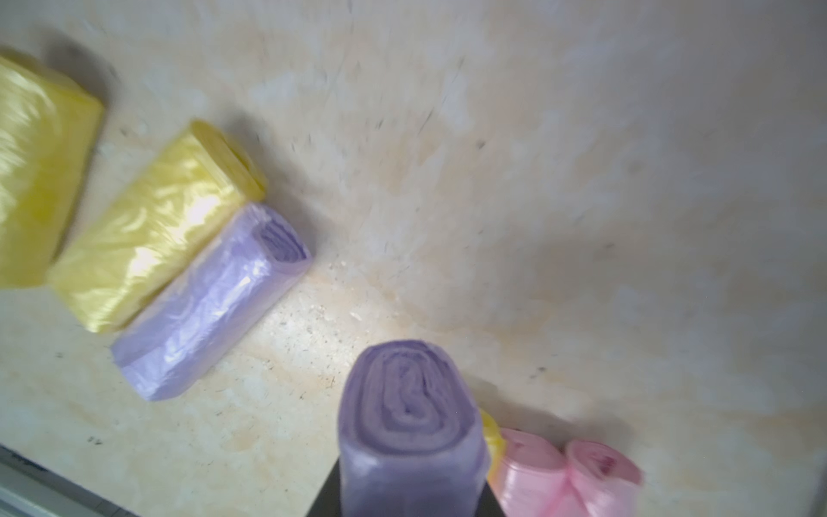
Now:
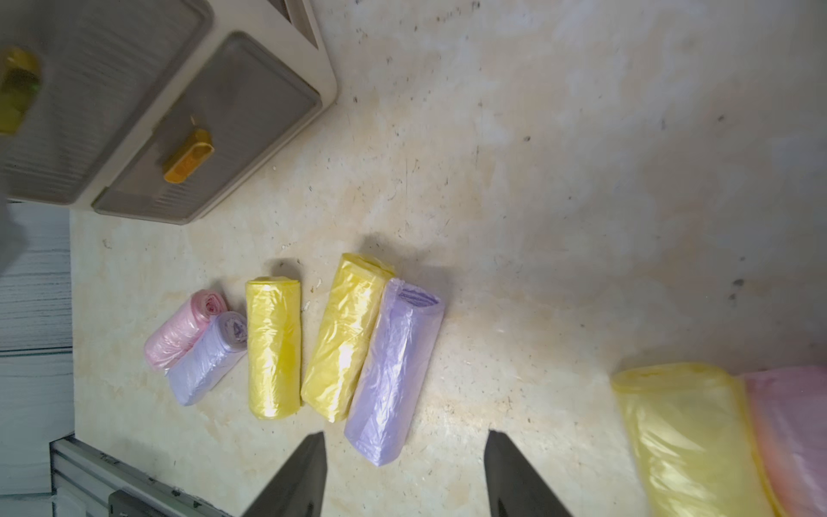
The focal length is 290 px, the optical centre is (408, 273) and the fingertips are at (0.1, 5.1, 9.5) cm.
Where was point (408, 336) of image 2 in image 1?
[246, 286]
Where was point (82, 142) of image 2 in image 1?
out of view
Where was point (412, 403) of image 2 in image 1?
[223, 349]
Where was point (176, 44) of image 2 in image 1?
out of view
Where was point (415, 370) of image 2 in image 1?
[241, 321]
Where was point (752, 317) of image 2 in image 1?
[534, 394]
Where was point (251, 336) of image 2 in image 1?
out of view
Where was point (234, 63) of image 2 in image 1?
out of view
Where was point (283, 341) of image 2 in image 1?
[34, 182]
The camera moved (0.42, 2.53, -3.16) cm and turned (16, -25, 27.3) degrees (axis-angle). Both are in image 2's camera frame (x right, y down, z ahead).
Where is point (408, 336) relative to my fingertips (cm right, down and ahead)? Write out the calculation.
Same point in image 1: (246, 286)
Lens distortion: small
Corrected for the turn = (246, 286) rotated by (-16, 25, -27.3) degrees = (418, 404)
Parallax in y = 404 - 336 = 68 px
Pixels from centre = 404 - 273 = 131 px
Depth = (focal length * move down - pixels from centre * move ahead) / parallax = (290 * 2.53 - 131 * (-3.16)) / 68 = (733.7 - (-413.96)) / 68 = 1147.66 / 68 = 16.9 cm
Right of the camera ≈ 0.0 cm
Down from the camera ≈ 3.4 cm
Offset = (right, down, depth) - fingertips = (0.0, 3.4, 16.9) - (0.1, 5.1, 9.5) = (-0.1, -1.7, 7.4) cm
Between the fingers? no
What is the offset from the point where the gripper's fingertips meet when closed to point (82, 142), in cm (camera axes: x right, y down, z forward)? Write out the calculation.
Same point in image 1: out of view, so can't triangulate
Depth ≈ 17.2 cm
Right of the camera ≈ -19.3 cm
Down from the camera ≈ -7.3 cm
Offset = (right, down, depth) - fingertips = (-19.3, -7.3, 17.2) - (0.1, 5.1, 9.5) = (-19.4, -12.4, 7.7) cm
Between the fingers? no
